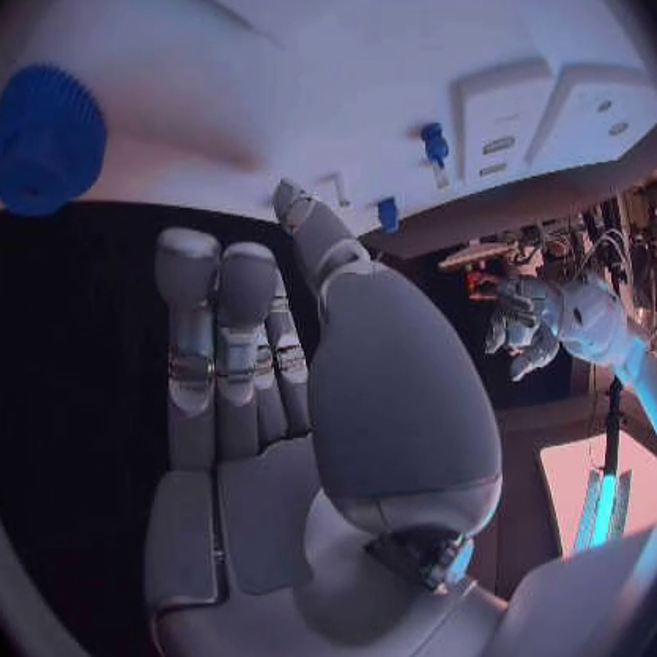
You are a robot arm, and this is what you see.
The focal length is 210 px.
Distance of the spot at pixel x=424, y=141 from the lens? 10 cm
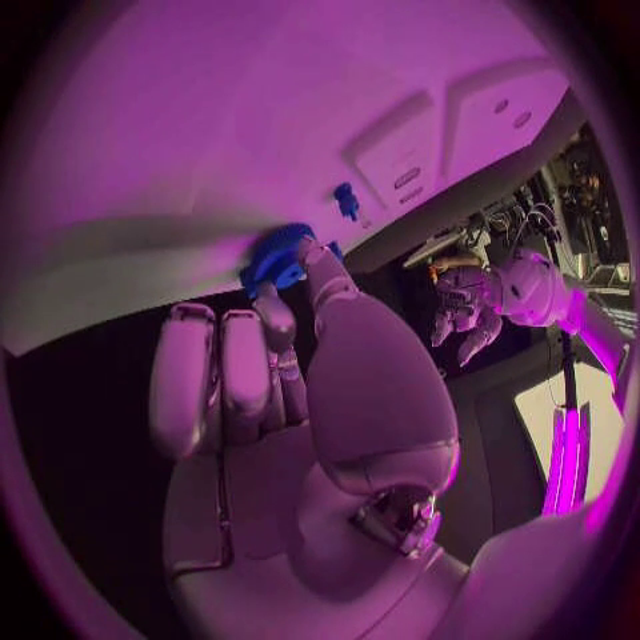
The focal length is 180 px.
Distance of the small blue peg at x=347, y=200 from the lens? 11 cm
